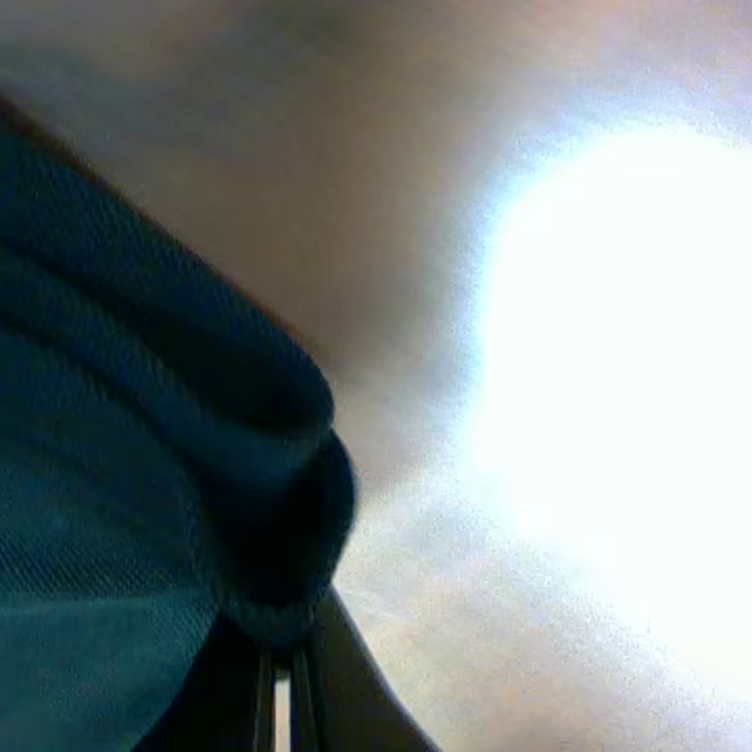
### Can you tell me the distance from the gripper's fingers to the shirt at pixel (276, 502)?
That's about 1.7 centimeters.

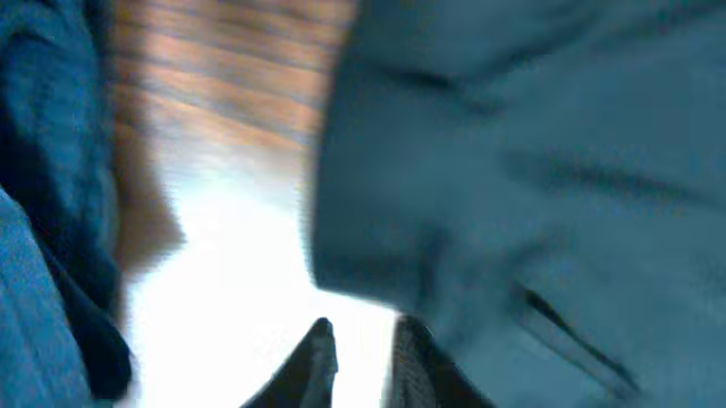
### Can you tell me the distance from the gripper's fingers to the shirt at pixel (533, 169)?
That's about 16.7 centimeters.

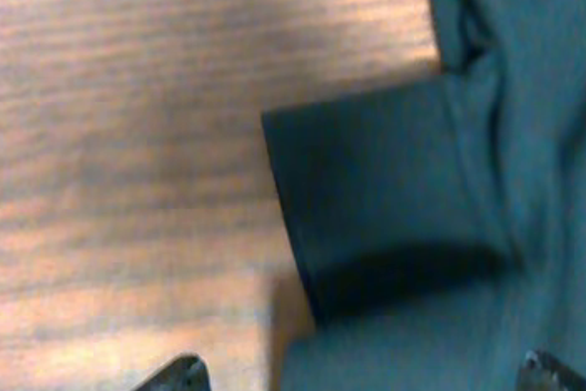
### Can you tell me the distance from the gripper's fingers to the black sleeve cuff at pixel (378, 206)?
That's about 9.9 centimeters.

